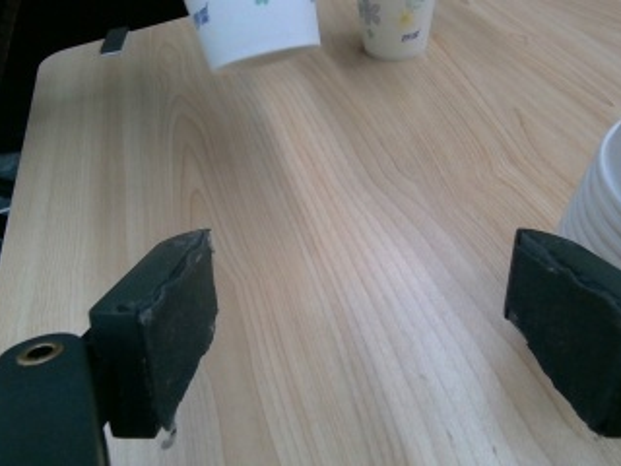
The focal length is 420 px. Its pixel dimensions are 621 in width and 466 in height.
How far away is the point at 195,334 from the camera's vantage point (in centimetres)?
8.5

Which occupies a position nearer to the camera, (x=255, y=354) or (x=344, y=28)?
(x=255, y=354)

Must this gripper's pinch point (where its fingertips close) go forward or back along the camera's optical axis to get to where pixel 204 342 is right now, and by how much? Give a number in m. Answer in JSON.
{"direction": "back", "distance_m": 0.021}

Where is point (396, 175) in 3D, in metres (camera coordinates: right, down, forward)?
(0.054, -0.036, 0.263)

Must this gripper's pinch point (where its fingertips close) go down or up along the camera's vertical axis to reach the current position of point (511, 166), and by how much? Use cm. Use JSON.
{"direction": "up", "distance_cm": 4.8}

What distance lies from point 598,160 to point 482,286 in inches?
3.74

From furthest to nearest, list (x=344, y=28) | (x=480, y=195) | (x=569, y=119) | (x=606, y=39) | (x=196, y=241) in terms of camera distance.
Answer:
(x=344, y=28)
(x=606, y=39)
(x=569, y=119)
(x=480, y=195)
(x=196, y=241)

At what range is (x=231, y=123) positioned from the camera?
31.8 centimetres

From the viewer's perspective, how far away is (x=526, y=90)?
298mm

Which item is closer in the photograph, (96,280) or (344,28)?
(96,280)

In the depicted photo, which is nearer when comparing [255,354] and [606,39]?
[255,354]

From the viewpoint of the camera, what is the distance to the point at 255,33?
0.180m

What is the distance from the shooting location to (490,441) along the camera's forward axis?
16.6 cm

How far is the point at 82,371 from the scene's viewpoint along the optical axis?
0.060m

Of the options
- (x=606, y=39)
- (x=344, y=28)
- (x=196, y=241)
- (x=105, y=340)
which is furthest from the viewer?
(x=344, y=28)

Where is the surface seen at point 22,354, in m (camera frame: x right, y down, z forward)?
(-0.043, 0.018, 0.064)

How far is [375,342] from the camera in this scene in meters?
0.199

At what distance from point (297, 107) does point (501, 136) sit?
0.147m

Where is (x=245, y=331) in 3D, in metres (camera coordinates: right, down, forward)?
(-0.032, 0.049, 0.212)

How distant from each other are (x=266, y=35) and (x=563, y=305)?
0.157m

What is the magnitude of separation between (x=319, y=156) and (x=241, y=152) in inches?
2.19

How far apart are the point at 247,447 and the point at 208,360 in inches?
1.79

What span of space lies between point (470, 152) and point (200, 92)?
22.0 cm

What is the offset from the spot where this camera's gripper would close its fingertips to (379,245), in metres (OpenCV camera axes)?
(0.025, 0.001, 0.121)

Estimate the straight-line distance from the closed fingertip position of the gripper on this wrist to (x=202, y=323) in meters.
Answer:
0.044

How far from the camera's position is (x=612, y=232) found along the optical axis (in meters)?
0.121

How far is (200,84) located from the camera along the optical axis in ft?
1.173
